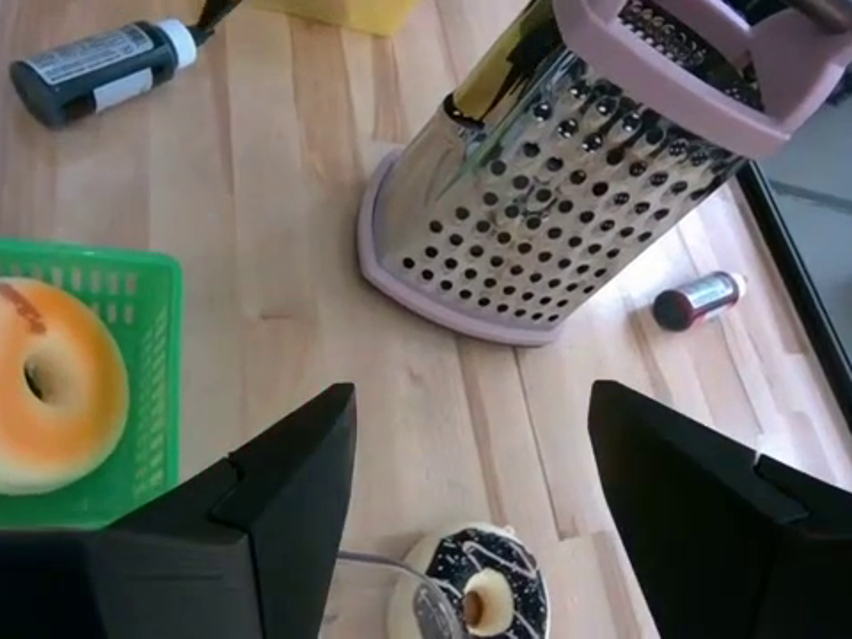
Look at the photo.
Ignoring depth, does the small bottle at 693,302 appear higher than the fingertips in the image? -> yes
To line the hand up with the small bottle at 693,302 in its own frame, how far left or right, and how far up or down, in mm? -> 190 mm right, 92 mm down
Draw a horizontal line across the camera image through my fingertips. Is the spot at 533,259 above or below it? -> above
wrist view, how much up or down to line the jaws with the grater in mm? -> 54 mm up
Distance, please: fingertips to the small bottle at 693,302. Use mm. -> about 388 mm
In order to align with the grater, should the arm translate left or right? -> right
